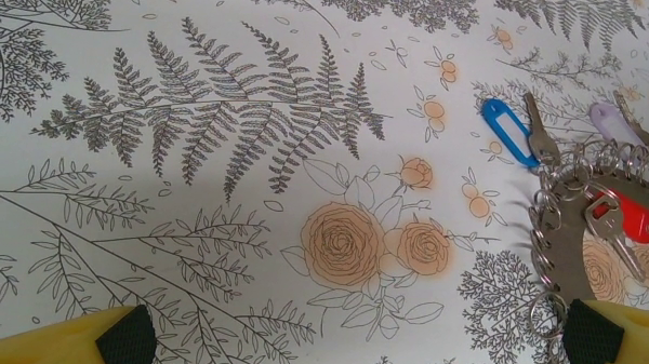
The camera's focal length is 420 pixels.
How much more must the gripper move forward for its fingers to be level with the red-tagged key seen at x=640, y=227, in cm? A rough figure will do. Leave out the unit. 14
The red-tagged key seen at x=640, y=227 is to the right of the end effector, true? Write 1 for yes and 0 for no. 1
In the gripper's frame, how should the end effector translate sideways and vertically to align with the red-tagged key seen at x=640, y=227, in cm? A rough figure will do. right by 17; down by 7
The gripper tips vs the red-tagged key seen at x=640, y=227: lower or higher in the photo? lower
